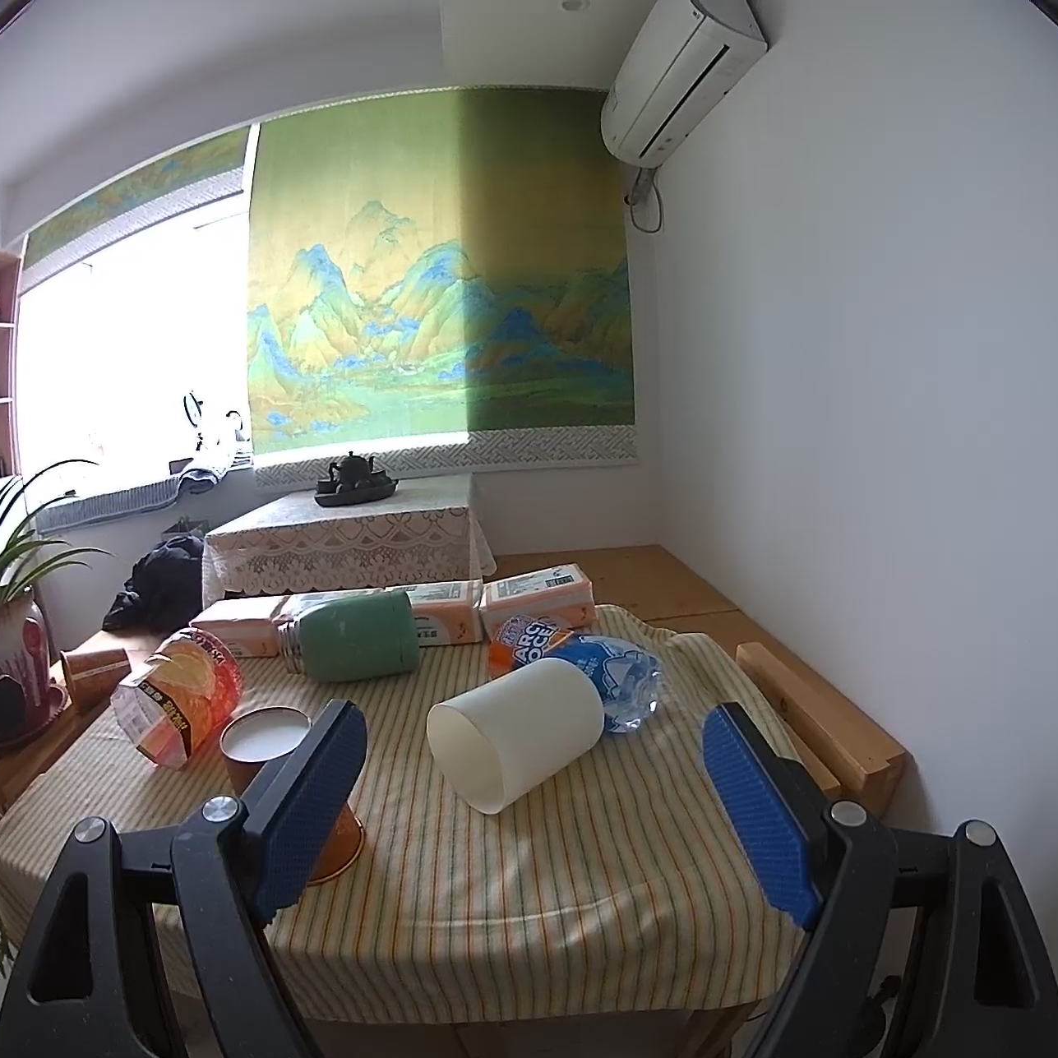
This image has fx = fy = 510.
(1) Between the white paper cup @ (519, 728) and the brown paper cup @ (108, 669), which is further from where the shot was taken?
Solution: The brown paper cup
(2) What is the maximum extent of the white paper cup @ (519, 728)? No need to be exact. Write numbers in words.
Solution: Eleven centimetres
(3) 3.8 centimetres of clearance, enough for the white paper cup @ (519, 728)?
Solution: No
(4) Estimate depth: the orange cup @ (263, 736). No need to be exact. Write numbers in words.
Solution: Twenty-two centimetres
